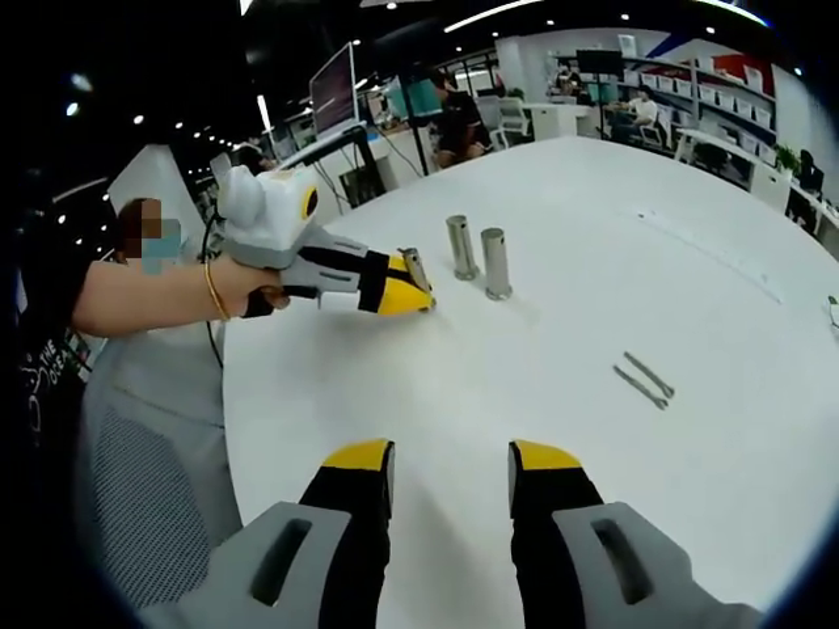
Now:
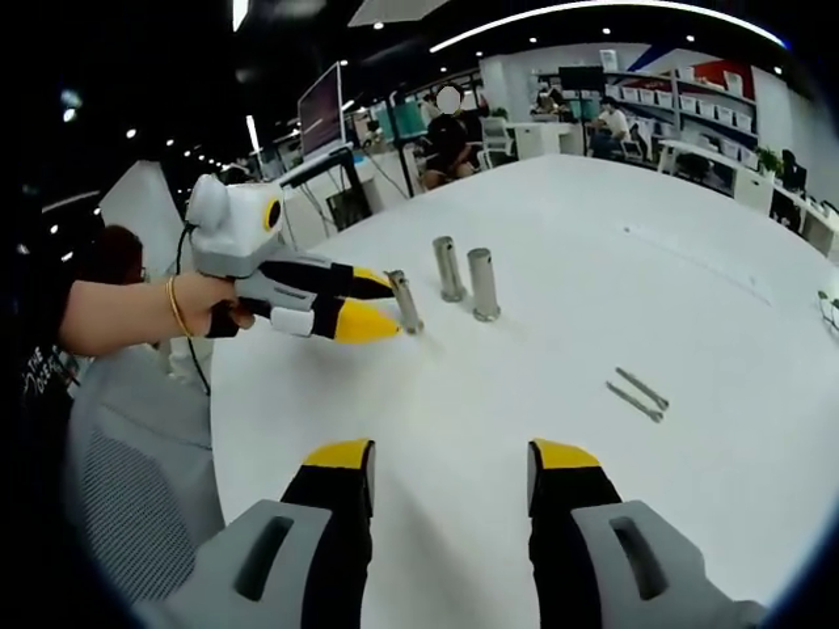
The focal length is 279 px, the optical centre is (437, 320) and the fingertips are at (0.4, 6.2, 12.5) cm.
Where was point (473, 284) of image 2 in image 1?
[485, 263]
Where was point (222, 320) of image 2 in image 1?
[258, 302]
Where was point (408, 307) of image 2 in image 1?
[421, 284]
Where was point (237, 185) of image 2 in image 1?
[267, 175]
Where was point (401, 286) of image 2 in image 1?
[415, 263]
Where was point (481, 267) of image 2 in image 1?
[494, 248]
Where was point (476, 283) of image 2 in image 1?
[489, 263]
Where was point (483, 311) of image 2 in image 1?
[495, 290]
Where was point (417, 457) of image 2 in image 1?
[428, 436]
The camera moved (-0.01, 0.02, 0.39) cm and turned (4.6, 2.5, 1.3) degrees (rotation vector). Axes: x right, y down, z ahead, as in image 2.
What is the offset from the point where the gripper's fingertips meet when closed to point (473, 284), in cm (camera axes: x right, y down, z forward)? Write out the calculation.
Match in image 1: (485, 263)
Lens distortion: small
Corrected for the turn = (485, 263) rotated by (-4.6, -2.5, -1.3) degrees = (471, 285)
Parallax in x = 471 - 473 = -2 px, too small to triangulate
Depth ≈ 23.5 cm
Right of the camera = (x - centre x) · depth / focal length = (473 - 437) · 23.5 / 279 = 3.0 cm
Down from the camera = (y - centre y) · depth / focal length = (284 - 320) · 23.5 / 279 = -3.0 cm
Offset = (right, down, depth) - fingertips = (3.0, -3.0, 23.5) - (0.4, 6.2, 12.5) = (2.6, -9.2, 11.0) cm
Between the fingers? no
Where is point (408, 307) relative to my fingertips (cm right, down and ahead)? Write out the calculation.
Match in image 1: (421, 284)
Lens distortion: small
Corrected for the turn = (421, 284) rotated by (-4.6, -2.5, -1.3) degrees = (408, 307)
Parallax in x = 408 - 408 = 0 px, too small to triangulate
Depth ≈ 24.0 cm
Right of the camera = (x - centre x) · depth / focal length = (408 - 437) · 24.0 / 279 = -2.5 cm
Down from the camera = (y - centre y) · depth / focal length = (307 - 320) · 24.0 / 279 = -1.1 cm
Offset = (right, down, depth) - fingertips = (-2.5, -1.1, 24.0) - (0.4, 6.2, 12.5) = (-2.9, -7.3, 11.5) cm
Between the fingers? no
